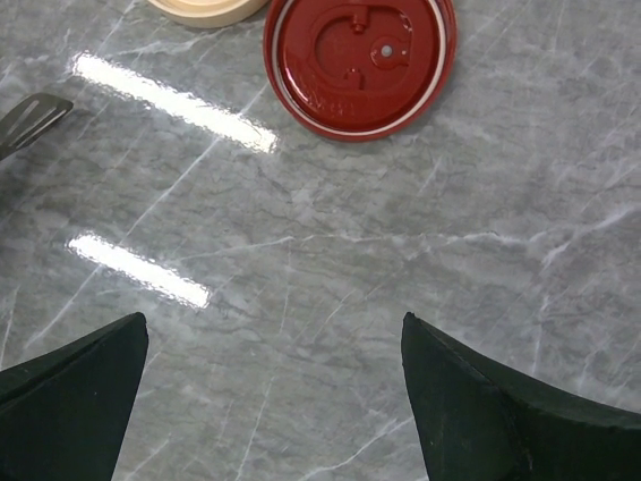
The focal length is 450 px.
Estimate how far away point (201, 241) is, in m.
0.32
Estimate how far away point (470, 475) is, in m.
0.09
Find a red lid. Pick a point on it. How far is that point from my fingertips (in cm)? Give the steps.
Where the fingertips would meet: pixel (271, 325), depth ≈ 14.9 cm
Red lid: pixel (358, 58), depth ≈ 28.5 cm
Ahead = object depth − fingertip depth = 28.5 − 14.9 = 13.6 cm
Right of the fingertips ≈ 5.1 cm
Down from the fingertips ≈ -15.4 cm
Straight-line distance = √(ahead² + right² + down²) = √(13.6² + 5.1² + (-15.4)²) = 21.2 cm
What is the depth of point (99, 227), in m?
0.32
